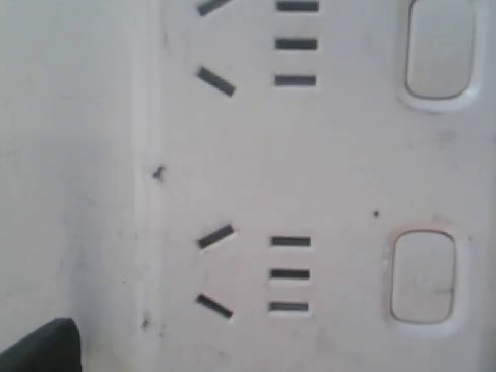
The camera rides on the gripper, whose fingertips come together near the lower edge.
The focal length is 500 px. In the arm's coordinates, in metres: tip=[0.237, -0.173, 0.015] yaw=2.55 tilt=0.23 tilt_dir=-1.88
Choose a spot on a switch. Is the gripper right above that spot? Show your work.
Switch: pixel (424, 253)
Going straight down, the gripper lands at: (272, 354)
Offset right in the picture ≈ 0.028 m
Offset up in the picture ≈ 0.030 m
Picture right, in the arm's axes = (cos(yaw), sin(yaw)) = (cos(2.55), sin(2.55)) = (-0.830, 0.558)
Picture up, in the arm's axes = (-sin(yaw), cos(yaw)) = (-0.558, -0.830)
Move = offset right * picture right + offset up * picture up = 0.028 * (-0.830, 0.558) + 0.030 * (-0.558, -0.830) = (-0.040, -0.009) m
New position = tip + move = (0.237, -0.173) + (-0.040, -0.009) = (0.197, -0.182) m
Distance to move = sqrt((-0.040)^2 + (-0.009)^2) = 0.041 m
Lined up (within 0.02 m)? 0.041 >= 0.02, so no
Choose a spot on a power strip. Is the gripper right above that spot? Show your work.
Power strip: pixel (326, 142)
Going straight down, the gripper lands at: (272, 354)
Offset right in the picture ≈ 0.010 m
Offset up in the picture ≈ 0.049 m
Picture right, in the arm's axes = (cos(yaw), sin(yaw)) = (cos(2.55), sin(2.55)) = (-0.830, 0.558)
Picture up, in the arm's axes = (-sin(yaw), cos(yaw)) = (-0.558, -0.830)
Move = offset right * picture right + offset up * picture up = 0.010 * (-0.830, 0.558) + 0.049 * (-0.558, -0.830) = (-0.036, -0.035) m
New position = tip + move = (0.237, -0.173) + (-0.036, -0.035) = (0.201, -0.208) m
Distance to move = sqrt((-0.036)^2 + (-0.035)^2) = 0.050 m
Lined up (within 0.02 m)? 0.050 >= 0.02, so no
